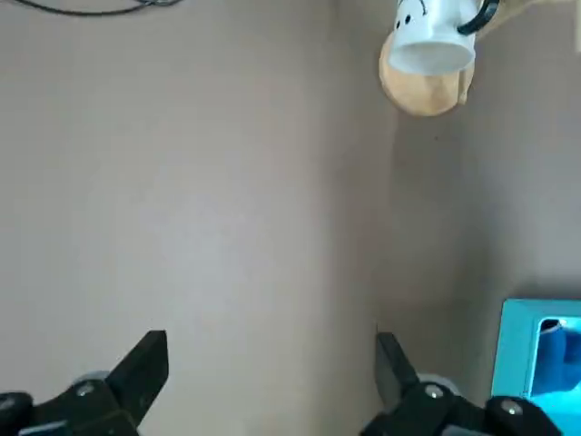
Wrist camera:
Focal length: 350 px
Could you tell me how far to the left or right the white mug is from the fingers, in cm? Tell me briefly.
Around 15.1 cm right.

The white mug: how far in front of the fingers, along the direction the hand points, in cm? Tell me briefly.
Still 23.7 cm.

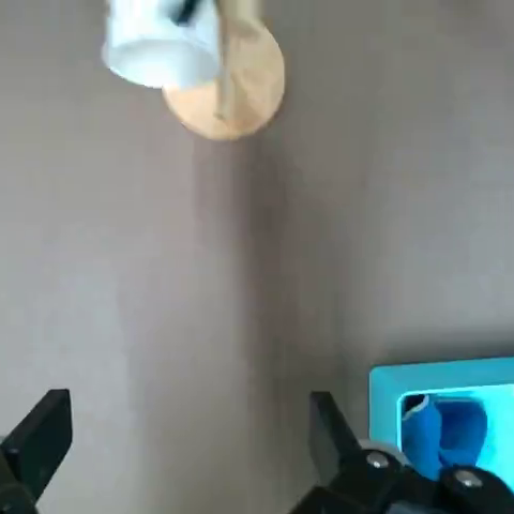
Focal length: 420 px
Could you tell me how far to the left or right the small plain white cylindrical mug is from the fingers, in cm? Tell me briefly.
Around 4.6 cm left.

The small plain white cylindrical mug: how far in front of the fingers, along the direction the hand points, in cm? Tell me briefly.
Still 19.3 cm.

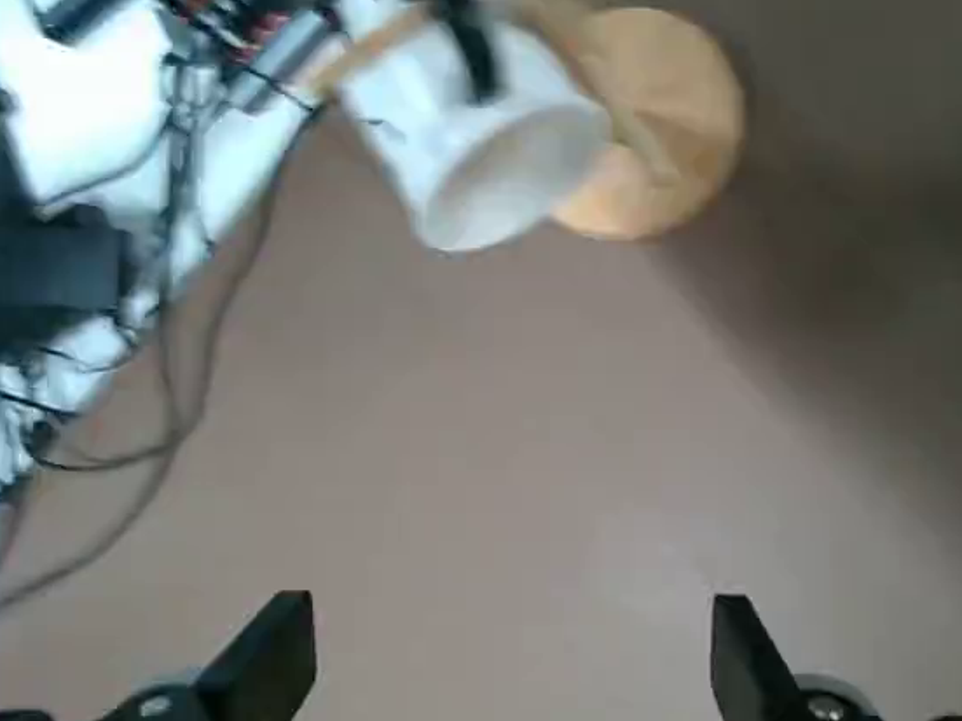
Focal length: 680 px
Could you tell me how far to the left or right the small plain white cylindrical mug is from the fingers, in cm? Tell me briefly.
Around 2.4 cm left.

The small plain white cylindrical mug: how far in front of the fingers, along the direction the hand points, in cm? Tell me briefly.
Still 14.9 cm.

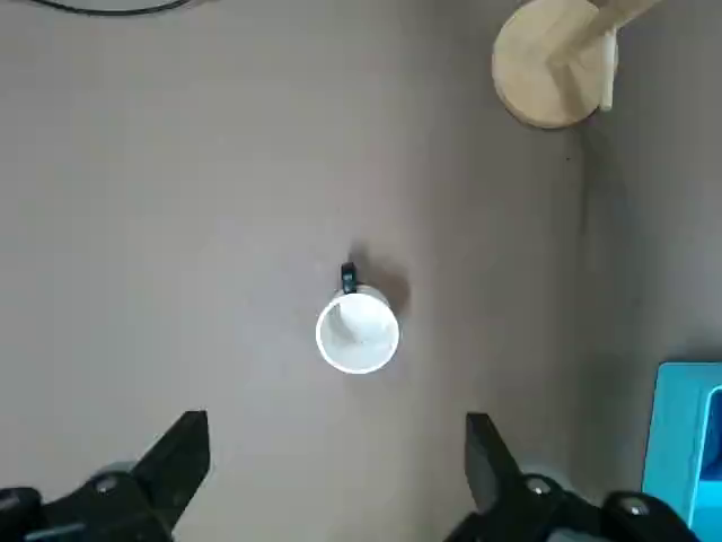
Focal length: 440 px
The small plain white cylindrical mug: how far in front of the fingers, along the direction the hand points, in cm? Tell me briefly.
Still 42.9 cm.

